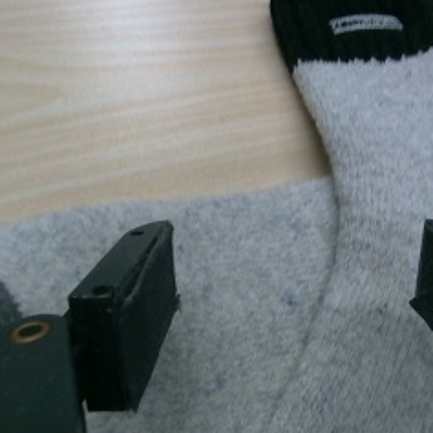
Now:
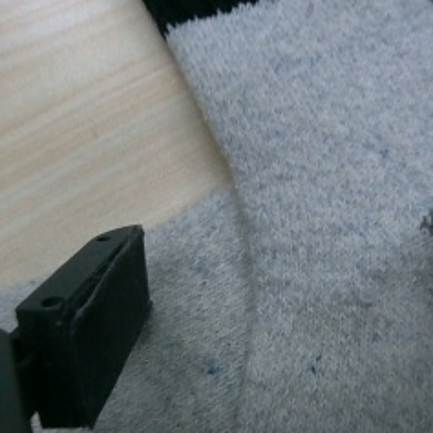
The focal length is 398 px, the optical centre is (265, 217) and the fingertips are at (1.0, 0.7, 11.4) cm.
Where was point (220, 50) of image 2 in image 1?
[337, 83]
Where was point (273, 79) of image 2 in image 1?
[377, 109]
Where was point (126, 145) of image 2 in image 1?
[243, 133]
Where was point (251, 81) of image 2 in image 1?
[360, 105]
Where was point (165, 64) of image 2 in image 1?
[283, 90]
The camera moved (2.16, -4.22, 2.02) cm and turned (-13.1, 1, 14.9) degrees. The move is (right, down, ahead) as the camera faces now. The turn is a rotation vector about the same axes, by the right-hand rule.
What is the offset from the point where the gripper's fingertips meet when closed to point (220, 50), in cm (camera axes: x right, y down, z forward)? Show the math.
Match in image 1: (337, 83)
Lens distortion: small
With the camera's turn undone = (337, 83) rotated by (13.1, -1, -14.9) degrees = (284, -43)
Parallax in y = -43 - 50 = -93 px
Pixels from centre = -43 - 217 = -260 px
Depth = (focal length * move down - pixels from centre * move ahead) / parallax = (398 * (-4.22) - (-260) * 2.02) / (-93) = (-1679.56 - (-525.2)) / (-93) = -1154.36 / (-93) = 12.4 cm
Right of the camera = (x - centre x) * depth / focal length = (220 - 265) * 12.4 / 398 = -1.4 cm
Down from the camera = (y - centre y) * depth / focal length = (50 - 217) * 12.4 / 398 = -5.2 cm
From the fingertips = (right, down, depth) - fingertips = (-1.4, -5.2, 12.4) - (1.0, 0.7, 11.4) = (-2.4, -5.9, 1.0) cm
Between the fingers? no
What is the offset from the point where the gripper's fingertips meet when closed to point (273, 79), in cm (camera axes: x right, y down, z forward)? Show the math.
Match in image 1: (377, 109)
Lens distortion: small
With the camera's turn undone = (377, 109) rotated by (13.1, -1, -14.9) degrees = (334, -24)
Parallax in y = -24 - 79 = -103 px
Pixels from centre = -24 - 217 = -241 px
Depth = (focal length * move down - pixels from centre * move ahead) / parallax = (398 * (-4.22) - (-241) * 2.02) / (-103) = (-1679.56 - (-486.82)) / (-103) = -1192.74 / (-103) = 11.6 cm
Right of the camera = (x - centre x) * depth / focal length = (273 - 265) * 11.6 / 398 = 0.2 cm
Down from the camera = (y - centre y) * depth / focal length = (79 - 217) * 11.6 / 398 = -4.0 cm
From the fingertips = (right, down, depth) - fingertips = (0.2, -4.0, 11.6) - (1.0, 0.7, 11.4) = (-0.8, -4.7, 0.2) cm
Between the fingers? no
